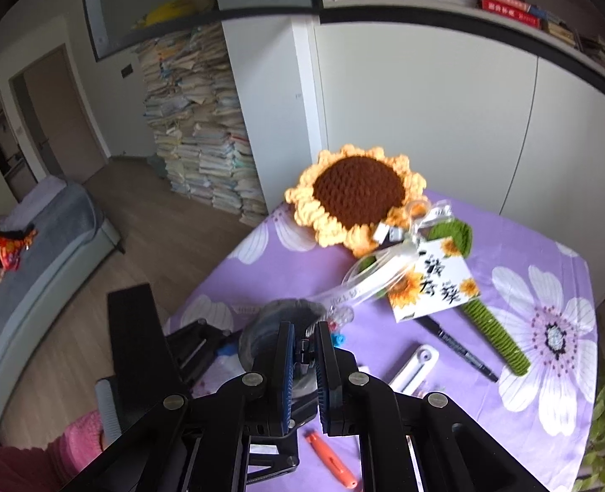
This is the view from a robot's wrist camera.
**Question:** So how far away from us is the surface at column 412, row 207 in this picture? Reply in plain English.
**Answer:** The surface at column 412, row 207 has a depth from the camera of 32.6 cm.

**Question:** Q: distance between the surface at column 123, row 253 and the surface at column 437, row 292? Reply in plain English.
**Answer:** The Euclidean distance from the surface at column 123, row 253 to the surface at column 437, row 292 measures 156.9 cm.

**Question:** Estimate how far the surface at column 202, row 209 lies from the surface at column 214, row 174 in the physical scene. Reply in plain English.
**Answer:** Going straight from the surface at column 214, row 174 to the surface at column 202, row 209 covers 30.2 cm.

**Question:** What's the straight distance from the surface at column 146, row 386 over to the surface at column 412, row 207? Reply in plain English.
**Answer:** The real-world distance between the surface at column 146, row 386 and the surface at column 412, row 207 is approximately 34.2 cm.

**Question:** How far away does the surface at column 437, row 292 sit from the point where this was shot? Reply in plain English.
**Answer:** In camera coordinates, the surface at column 437, row 292 has a depth of 25.8 cm.

